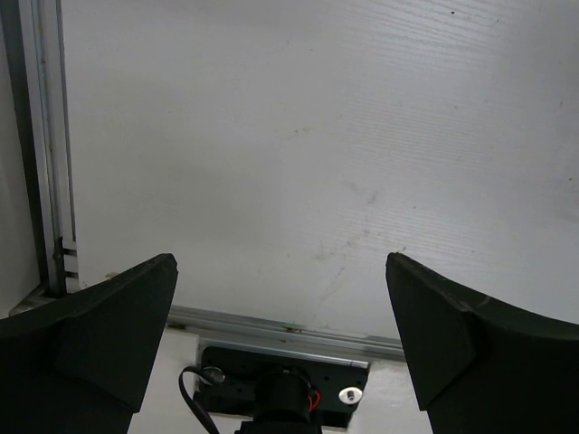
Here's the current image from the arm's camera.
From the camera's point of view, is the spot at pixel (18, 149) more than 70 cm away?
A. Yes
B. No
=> B.
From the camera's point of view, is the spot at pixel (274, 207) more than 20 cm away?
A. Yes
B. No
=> A.
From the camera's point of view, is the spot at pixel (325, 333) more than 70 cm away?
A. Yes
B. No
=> B.
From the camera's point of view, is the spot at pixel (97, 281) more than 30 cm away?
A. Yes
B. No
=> A.
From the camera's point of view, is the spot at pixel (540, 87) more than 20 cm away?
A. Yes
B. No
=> A.
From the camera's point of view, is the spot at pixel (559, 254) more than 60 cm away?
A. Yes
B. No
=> B.
